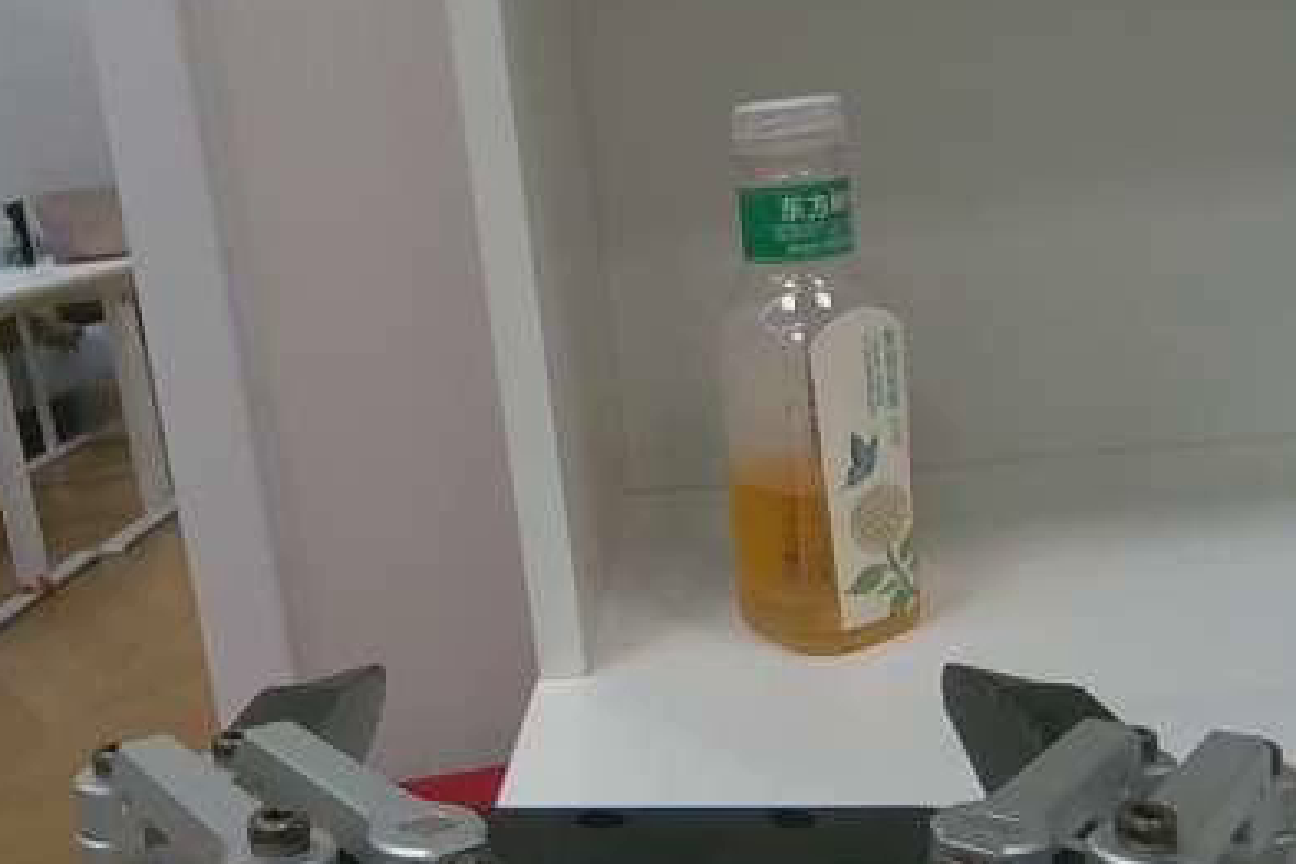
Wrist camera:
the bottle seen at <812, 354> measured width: 6.7 cm
